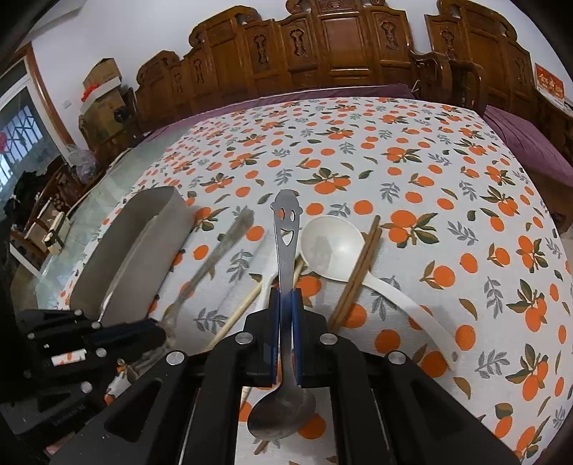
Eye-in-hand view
Prompt: Depth check: which is nearer the camera, the spot at pixel (99,280) or the spot at pixel (144,212)?
Response: The spot at pixel (99,280).

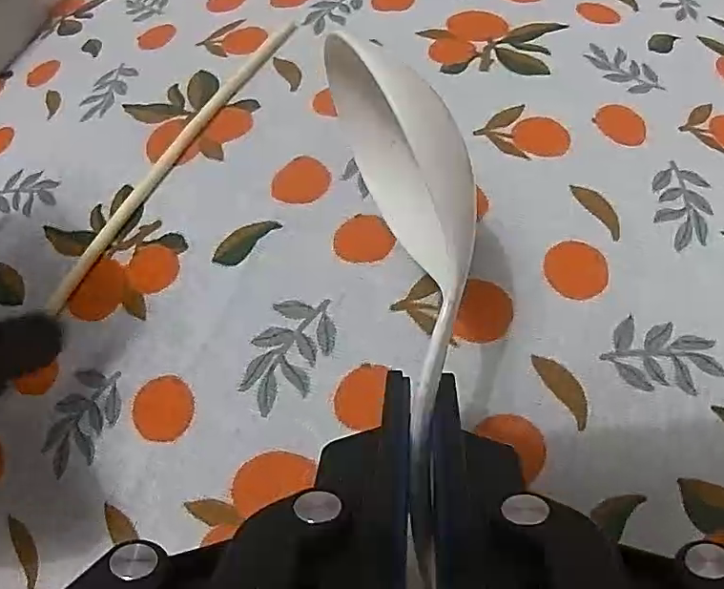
Prompt: Depth check: which is nearer the camera, the spot at pixel (497,172) or the spot at pixel (33,553)?
Response: The spot at pixel (33,553).

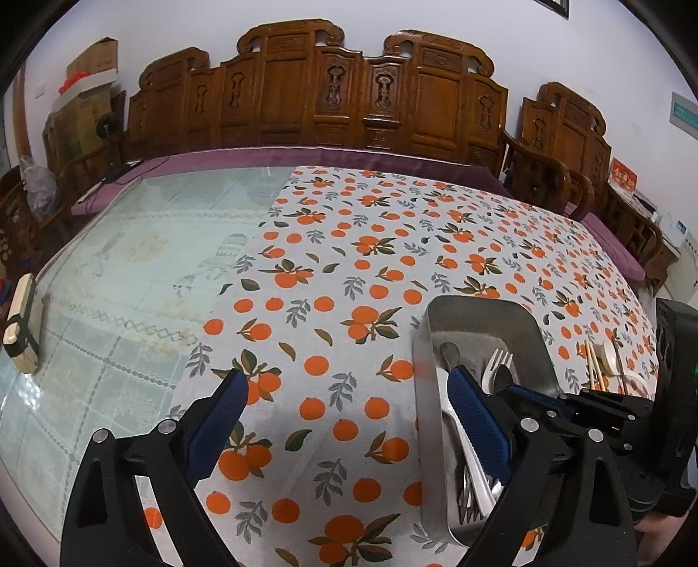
Prompt: Depth check: which is nearer the camera, the spot at pixel (477,162) or the spot at pixel (447,332)?
Response: The spot at pixel (447,332).

